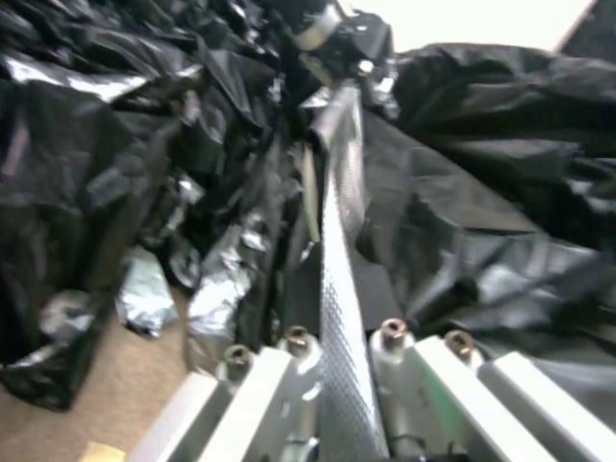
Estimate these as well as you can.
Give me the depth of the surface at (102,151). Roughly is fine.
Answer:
35 cm from the camera.
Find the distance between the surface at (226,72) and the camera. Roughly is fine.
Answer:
Estimated at 64 cm.
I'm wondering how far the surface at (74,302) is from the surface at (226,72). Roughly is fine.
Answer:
Straight line: 43 cm.
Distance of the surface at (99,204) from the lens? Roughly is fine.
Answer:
Depth: 34 cm.
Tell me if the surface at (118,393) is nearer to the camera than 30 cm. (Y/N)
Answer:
N
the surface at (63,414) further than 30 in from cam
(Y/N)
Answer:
N
